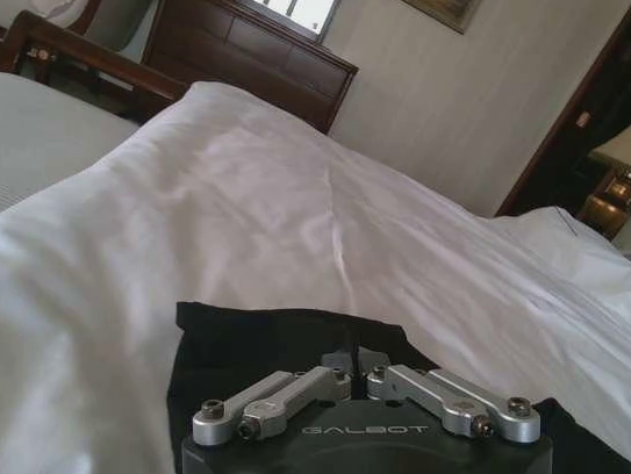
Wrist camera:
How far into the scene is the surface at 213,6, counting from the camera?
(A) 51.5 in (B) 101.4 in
(B) 101.4 in
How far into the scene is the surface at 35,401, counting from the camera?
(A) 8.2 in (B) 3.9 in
(A) 8.2 in
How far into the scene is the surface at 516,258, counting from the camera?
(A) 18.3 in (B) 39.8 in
(B) 39.8 in
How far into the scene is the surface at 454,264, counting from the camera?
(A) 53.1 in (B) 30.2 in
(B) 30.2 in
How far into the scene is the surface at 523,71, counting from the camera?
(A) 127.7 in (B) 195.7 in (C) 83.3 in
(A) 127.7 in
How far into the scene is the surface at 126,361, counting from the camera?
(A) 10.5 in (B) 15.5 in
(A) 10.5 in
